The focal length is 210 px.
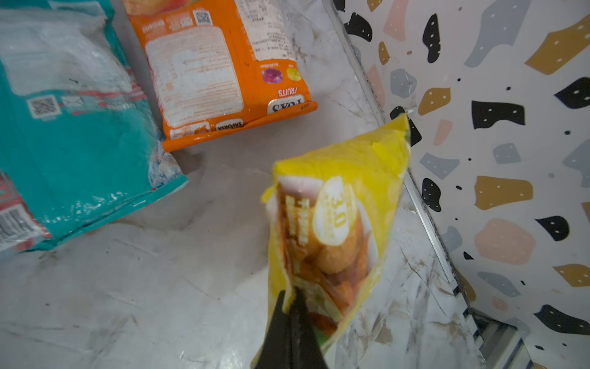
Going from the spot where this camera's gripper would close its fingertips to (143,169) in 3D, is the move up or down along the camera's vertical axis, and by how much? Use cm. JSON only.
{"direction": "up", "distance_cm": 5.9}

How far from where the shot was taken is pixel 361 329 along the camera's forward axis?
0.642 ft

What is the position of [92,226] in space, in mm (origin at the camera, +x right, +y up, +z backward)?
(-123, -25, -128)

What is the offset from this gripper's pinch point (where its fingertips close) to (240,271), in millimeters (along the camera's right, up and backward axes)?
(-42, -16, -73)

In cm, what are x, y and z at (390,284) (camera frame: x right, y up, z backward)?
(10.4, -9.8, -21.4)

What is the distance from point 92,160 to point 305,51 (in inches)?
8.16

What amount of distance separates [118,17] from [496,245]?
0.447m

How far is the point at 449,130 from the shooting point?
0.797 feet

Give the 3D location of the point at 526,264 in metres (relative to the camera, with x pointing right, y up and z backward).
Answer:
(0.270, -0.087, -0.236)

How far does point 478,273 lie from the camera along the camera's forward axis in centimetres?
28.6

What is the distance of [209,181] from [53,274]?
109 mm

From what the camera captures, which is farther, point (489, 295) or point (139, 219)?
point (489, 295)

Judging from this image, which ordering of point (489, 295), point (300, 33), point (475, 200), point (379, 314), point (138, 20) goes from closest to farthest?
point (138, 20) < point (379, 314) < point (300, 33) < point (475, 200) < point (489, 295)

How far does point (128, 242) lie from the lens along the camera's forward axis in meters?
0.148

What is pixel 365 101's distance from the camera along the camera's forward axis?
0.243 m

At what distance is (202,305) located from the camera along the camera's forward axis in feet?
0.511

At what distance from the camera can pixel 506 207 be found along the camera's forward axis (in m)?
0.227

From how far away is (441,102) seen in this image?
23.9cm

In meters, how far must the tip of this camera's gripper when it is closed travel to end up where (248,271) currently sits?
0.084

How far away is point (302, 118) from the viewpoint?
0.209 m

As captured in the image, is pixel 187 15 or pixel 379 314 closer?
pixel 187 15

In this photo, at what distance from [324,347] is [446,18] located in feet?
0.941

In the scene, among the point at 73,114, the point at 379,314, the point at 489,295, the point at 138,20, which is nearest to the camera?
the point at 73,114

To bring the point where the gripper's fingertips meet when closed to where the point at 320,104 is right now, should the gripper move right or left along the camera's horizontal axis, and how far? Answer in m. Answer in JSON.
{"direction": "right", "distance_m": 0.031}

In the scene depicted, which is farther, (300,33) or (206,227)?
(300,33)

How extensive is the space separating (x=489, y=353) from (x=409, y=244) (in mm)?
193

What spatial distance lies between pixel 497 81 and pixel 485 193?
113mm
